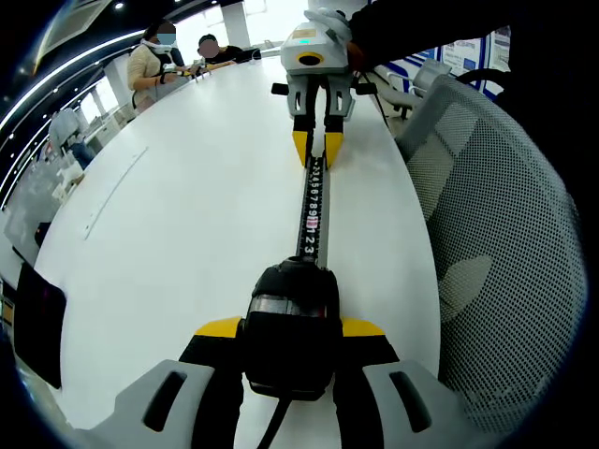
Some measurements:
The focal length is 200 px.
Is the surface at column 244, row 282 or is the blade located at column 311, row 204 the farther one from the camera? Answer in a sentence.
Depth comparison of the surface at column 244, row 282 and the blade located at column 311, row 204: the farther is the blade located at column 311, row 204.
Now find how far the blade located at column 311, row 204 is from the surface at column 244, row 282. A rough figure will do. Answer in a sentence.
The direct distance between the surface at column 244, row 282 and the blade located at column 311, row 204 works out to 0.11 metres.
How much distance separates the camera from the surface at column 391, row 268? A rough figure will do. Answer in a sentence.
In this image, the depth of the surface at column 391, row 268 is roughly 0.18 metres.
camera to the surface at column 166, row 214 distance pls
A rough figure will do. Answer in a sentence.
The surface at column 166, row 214 sits 0.24 metres from the camera.
How far is the surface at column 152, row 151 from me, looking through this camera? A rough figure will do. Answer in a sentence.
Measured from the camera, the surface at column 152, row 151 is 0.38 metres away.
In terms of depth, which comes first from the camera: the surface at column 396, row 349 or the surface at column 236, row 154? Answer in a sentence.
Looking at the surface at column 396, row 349 and the surface at column 236, row 154, what sits nearer the lens is the surface at column 396, row 349.
